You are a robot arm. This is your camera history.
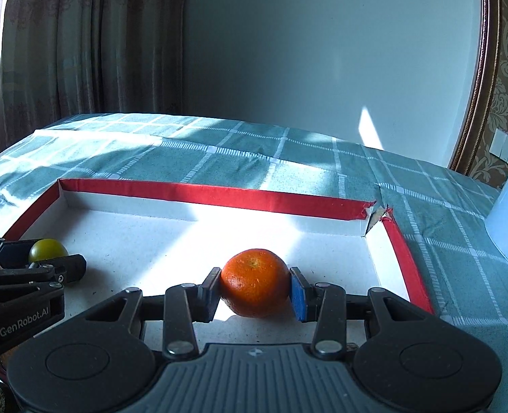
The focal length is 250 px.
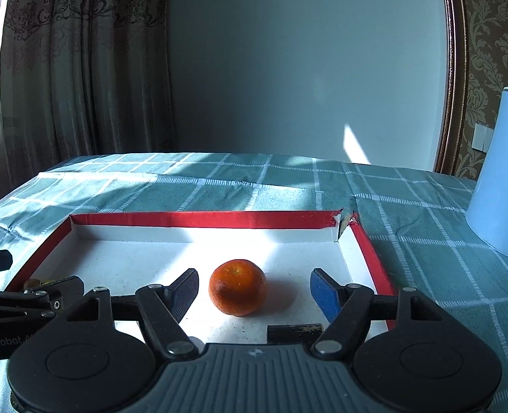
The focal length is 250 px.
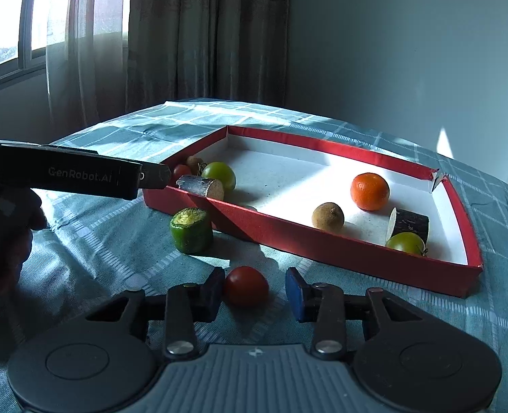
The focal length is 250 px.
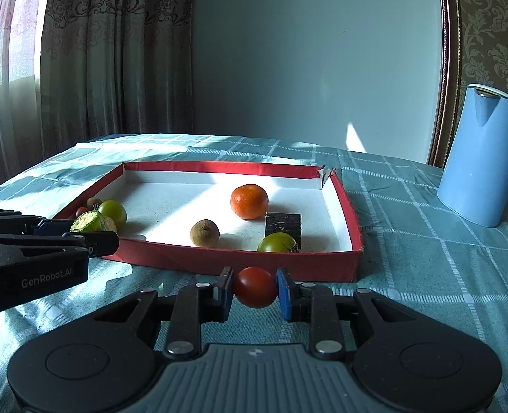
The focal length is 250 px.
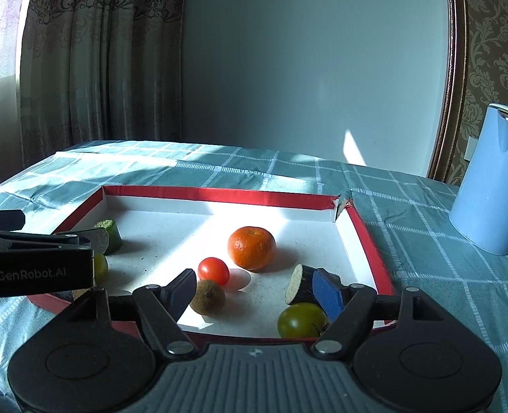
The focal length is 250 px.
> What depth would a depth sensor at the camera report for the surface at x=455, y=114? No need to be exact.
64 cm
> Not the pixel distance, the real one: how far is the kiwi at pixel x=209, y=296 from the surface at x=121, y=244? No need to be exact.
14 cm
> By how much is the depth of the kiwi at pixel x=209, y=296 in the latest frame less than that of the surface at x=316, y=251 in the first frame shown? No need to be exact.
3 cm
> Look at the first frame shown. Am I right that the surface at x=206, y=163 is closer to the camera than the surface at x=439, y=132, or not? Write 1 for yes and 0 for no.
1
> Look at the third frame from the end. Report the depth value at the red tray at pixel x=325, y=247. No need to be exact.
18 cm
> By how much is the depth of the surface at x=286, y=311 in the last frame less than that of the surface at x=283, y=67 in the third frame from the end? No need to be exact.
108 cm
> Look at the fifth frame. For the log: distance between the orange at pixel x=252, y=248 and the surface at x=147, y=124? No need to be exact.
117 cm
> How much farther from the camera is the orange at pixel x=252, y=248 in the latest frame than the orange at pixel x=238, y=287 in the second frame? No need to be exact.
5 cm
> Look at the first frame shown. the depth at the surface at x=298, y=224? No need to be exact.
22 cm
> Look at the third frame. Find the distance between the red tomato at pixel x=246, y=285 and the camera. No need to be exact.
14 cm
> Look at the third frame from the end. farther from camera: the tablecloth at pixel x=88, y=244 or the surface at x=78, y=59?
the surface at x=78, y=59
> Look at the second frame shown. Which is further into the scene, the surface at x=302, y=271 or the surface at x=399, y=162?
the surface at x=399, y=162
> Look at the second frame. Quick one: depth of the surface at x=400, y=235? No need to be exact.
27 cm
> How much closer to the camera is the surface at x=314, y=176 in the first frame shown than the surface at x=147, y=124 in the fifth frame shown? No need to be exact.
83 cm
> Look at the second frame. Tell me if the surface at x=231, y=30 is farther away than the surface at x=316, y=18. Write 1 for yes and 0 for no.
1
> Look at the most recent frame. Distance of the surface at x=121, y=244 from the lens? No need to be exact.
25 cm
